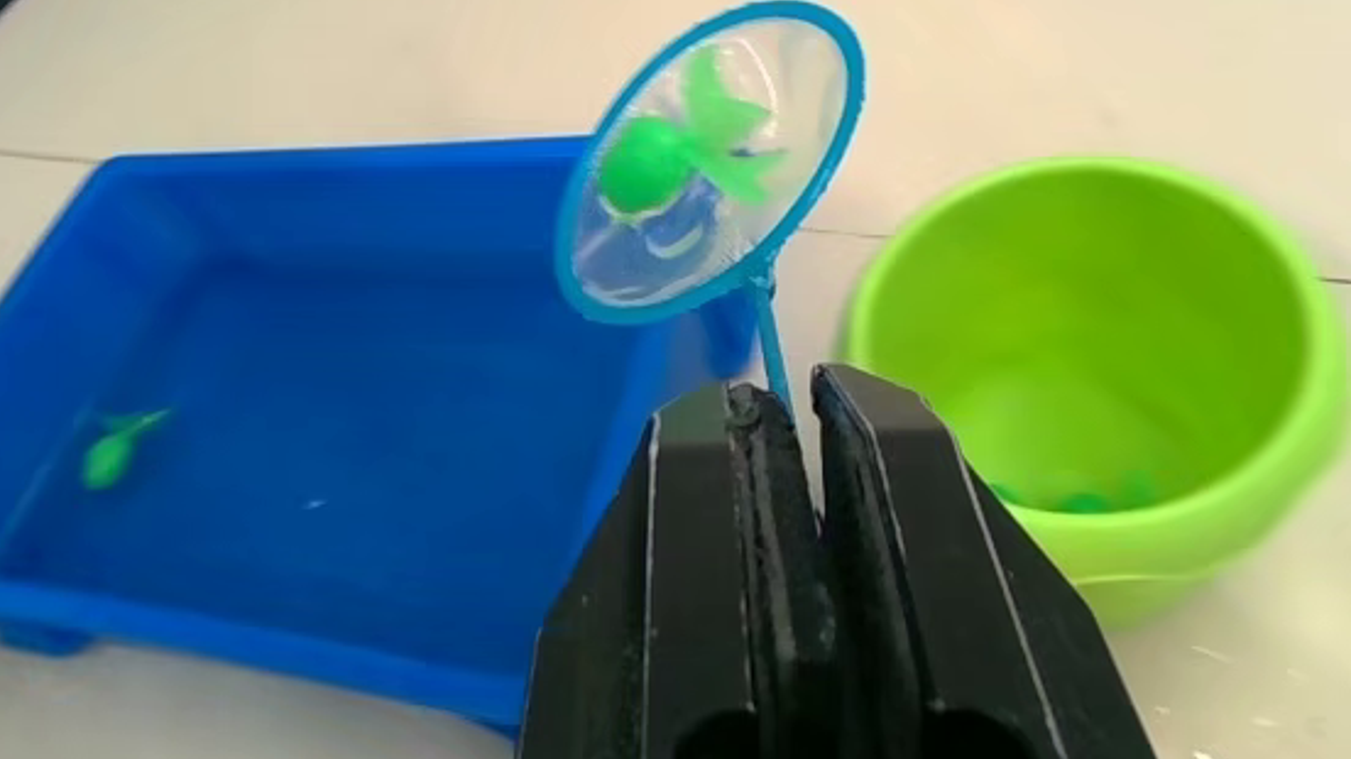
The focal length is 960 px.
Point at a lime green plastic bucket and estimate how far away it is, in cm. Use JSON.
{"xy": [1122, 339], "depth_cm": 27.5}
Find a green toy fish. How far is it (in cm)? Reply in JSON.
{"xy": [106, 463], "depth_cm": 37.5}
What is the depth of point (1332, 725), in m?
0.23
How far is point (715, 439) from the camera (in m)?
0.07
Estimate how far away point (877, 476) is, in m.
0.07
